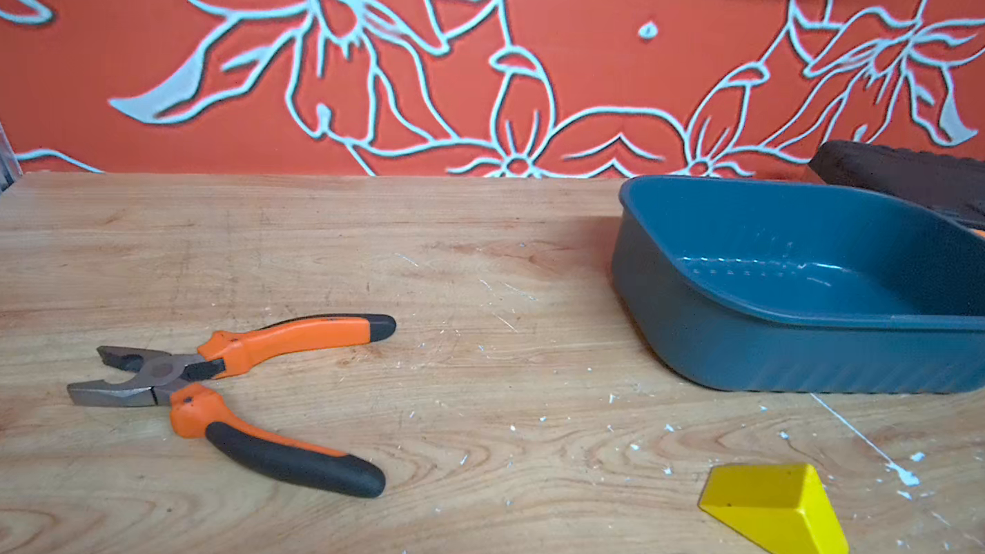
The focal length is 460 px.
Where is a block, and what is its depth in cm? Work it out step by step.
Location: (770, 500)
Endpoints: (766, 550), (816, 471)
Apparent size = sqrt((816 - 766)^2 + (550 - 471)^2) = 93 px
Actual size ≈ 3.8 cm
Distance = focal length * actual size / apparent size = 460 * 3.8 / 93 = 18.8 cm
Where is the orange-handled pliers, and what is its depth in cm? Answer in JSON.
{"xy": [168, 377], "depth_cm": 22.8}
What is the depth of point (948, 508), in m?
0.227
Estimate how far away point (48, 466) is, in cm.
20.6
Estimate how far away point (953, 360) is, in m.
0.253
